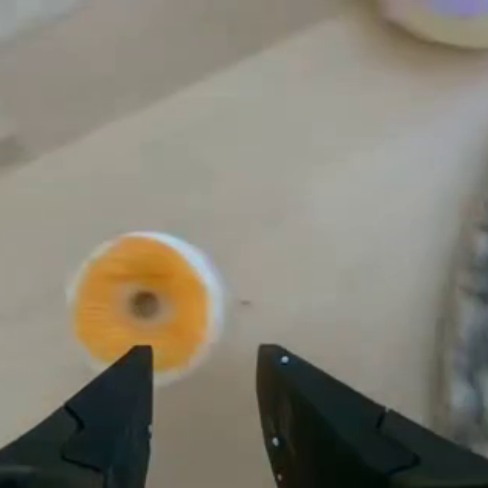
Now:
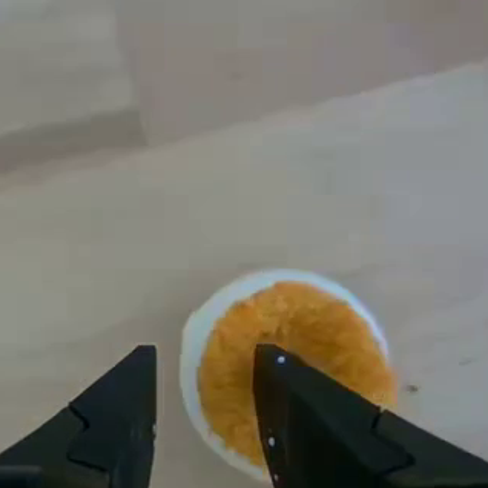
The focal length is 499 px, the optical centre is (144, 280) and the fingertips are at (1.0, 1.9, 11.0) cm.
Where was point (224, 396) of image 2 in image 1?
[104, 343]
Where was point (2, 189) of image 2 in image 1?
out of view
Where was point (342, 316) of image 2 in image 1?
[171, 257]
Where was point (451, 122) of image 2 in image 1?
[251, 99]
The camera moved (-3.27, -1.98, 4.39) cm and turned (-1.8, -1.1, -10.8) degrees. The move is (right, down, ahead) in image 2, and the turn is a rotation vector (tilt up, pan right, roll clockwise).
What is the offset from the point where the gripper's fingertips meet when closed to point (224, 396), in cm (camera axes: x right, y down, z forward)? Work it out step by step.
In image 1: (104, 343)
Lens distortion: small
With the camera's turn undone = (104, 343) rotated by (1.8, 1.1, 10.8) degrees = (104, 319)
Shift in x = 104 − 224 = -120 px
Pixels from centre = 104 − 144 = -40 px
Depth = (focal length × move right − pixels from centre × move ahead) / shift = (499 × (-3.27) − (-40) × 4.39) / (-120) = (-1631.73 − (-175.6)) / (-120) = -1456.13 / (-120) = 12.1 cm
Right of the camera = (x − centre x) × depth / focal length = (224 − 144) × 12.1 / 499 = 1.9 cm
Down from the camera = (y − centre y) × depth / focal length = (396 − 280) × 12.1 / 499 = 2.8 cm
From the fingertips = (right, down, depth) − fingertips = (1.9, 2.8, 12.1) − (1.0, 1.9, 11.0) = (0.9, 0.9, 1.1) cm
Would the fingertips close on that exact spot? maybe
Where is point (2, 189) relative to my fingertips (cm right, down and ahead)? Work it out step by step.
In image 1: out of view, so can't triangulate
Depth by eye ≈ 14.6 cm
Right of the camera = (x − centre x) × depth / focal length = (2 − 144) × 14.6 / 499 = -4.2 cm
Down from the camera = (y − centre y) × depth / focal length = (189 − 280) × 14.6 / 499 = -2.7 cm
From the fingertips = (right, down, depth) − fingertips = (-4.2, -2.7, 14.6) − (1.0, 1.9, 11.0) = (-5.2, -4.6, 3.6) cm
Would the fingertips close on that exact spot? no
